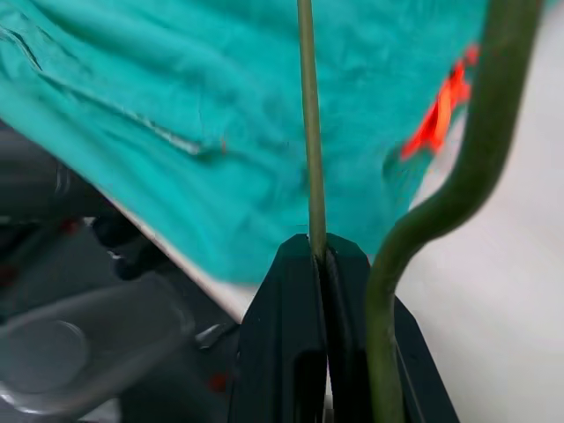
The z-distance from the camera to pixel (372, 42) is seventeen centimetres.
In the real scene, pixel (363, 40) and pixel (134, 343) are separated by thirty centimetres, point to point.
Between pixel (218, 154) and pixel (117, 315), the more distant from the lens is pixel (117, 315).
